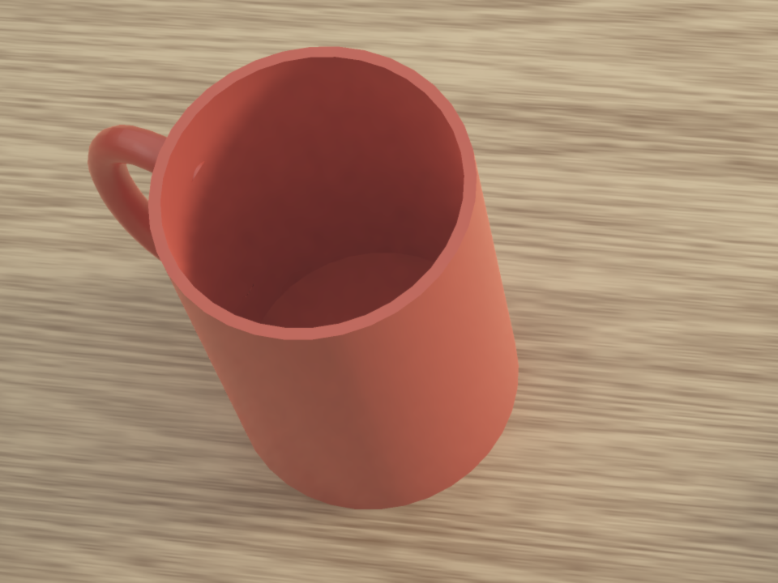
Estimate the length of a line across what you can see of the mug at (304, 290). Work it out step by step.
Physical size ≈ 8.2 cm
Edge pixels: (206, 351), (480, 184)
Apparent size = sqrt((480 - 206)^2 + (351 - 184)^2) = 321 px
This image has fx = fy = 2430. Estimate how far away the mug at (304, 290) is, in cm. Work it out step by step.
Depth = focal length * physical size / apparent size = 2430 * 8.2 / 321 = 62.1 cm
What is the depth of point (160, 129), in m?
0.727
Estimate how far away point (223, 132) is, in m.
0.611
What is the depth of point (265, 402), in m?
0.610
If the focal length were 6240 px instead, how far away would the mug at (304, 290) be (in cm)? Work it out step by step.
Depth = focal length * physical size / apparent size = 6240 * 8.2 / 321 = 159.4 cm
